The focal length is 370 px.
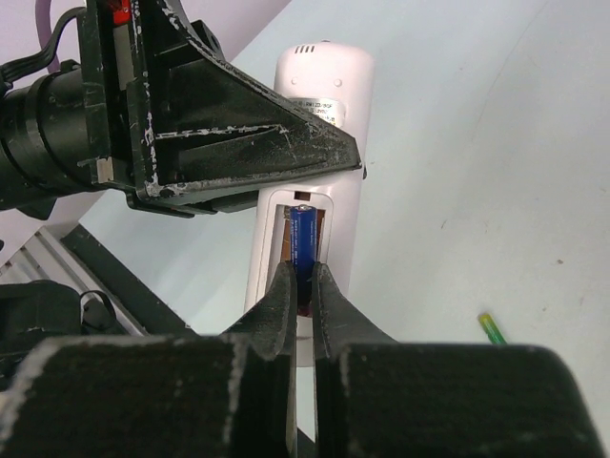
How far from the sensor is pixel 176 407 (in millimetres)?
31

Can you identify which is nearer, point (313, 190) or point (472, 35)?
point (313, 190)

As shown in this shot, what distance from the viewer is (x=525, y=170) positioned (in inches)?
15.10

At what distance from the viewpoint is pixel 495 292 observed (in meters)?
0.33

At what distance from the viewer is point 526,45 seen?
46.7cm

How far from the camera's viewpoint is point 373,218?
41.1cm

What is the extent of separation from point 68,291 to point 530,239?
43.8 centimetres

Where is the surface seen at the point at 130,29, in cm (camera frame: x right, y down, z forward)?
(-7.7, -8.6, 15.7)

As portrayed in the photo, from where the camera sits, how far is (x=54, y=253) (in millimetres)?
539

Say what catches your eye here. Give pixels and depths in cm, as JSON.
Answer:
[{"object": "remote", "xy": [319, 95], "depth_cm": 16.3}, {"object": "purple battery", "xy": [303, 239], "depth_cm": 13.8}]

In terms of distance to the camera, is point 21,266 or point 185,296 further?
point 21,266

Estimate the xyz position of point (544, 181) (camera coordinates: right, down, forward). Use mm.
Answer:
(237, -50, 371)

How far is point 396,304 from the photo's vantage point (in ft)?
1.17

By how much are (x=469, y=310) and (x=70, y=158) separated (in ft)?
1.05

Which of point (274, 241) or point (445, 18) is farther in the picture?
point (445, 18)

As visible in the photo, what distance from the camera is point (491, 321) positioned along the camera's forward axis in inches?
12.61

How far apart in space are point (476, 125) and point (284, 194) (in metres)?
0.35
